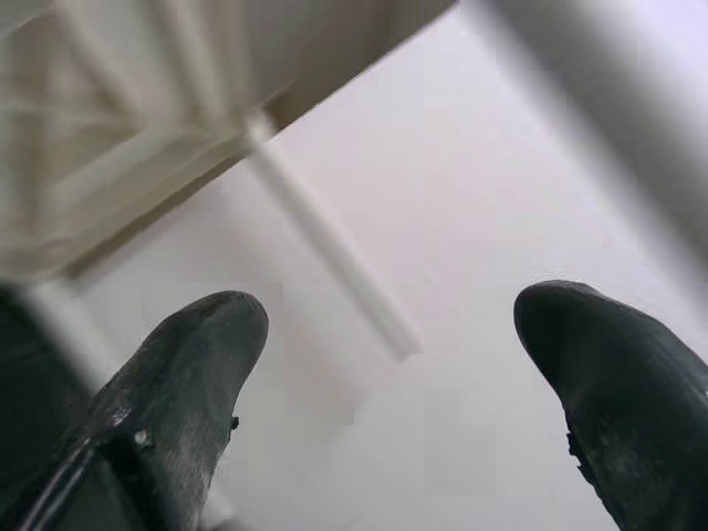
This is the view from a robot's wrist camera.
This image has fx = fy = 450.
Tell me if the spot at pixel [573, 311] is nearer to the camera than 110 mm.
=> Yes.
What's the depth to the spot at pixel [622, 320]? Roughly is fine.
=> Approx. 74 mm.
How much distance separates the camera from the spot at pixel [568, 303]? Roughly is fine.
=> Approx. 86 mm.
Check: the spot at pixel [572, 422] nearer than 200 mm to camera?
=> Yes.
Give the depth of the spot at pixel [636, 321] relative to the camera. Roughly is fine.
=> Approx. 74 mm.
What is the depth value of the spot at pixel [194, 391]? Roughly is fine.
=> Approx. 69 mm.
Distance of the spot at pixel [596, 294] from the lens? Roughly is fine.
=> Approx. 86 mm.
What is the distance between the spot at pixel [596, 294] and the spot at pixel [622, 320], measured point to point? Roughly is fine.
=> Approx. 12 mm.
